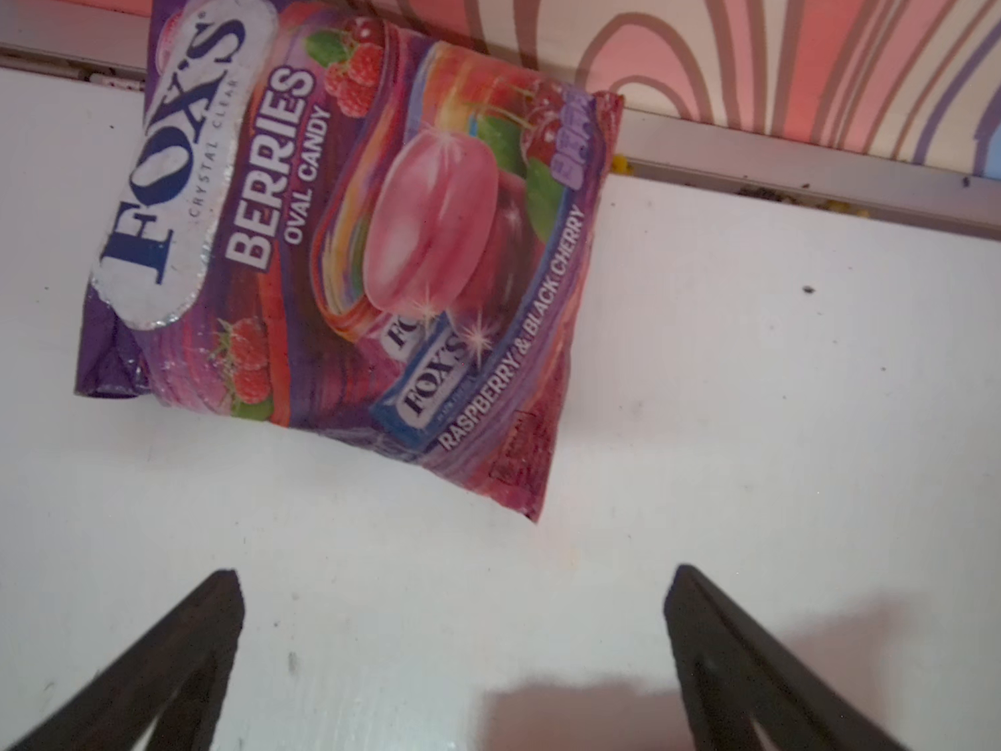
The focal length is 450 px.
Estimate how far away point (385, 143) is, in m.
0.123
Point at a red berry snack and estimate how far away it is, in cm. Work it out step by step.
Position in the image: (343, 262)
Opposite edges: (131, 172), (579, 296)
Span in pixels = √((579 - 131)² + (296 - 172)²) = 465 px
True span ≈ 13.1 cm
Depth = focal length · true span / span in pixels = 450 · 13.1 / 465 = 12.7 cm
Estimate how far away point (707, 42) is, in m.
0.155
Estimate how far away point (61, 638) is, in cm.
13.1
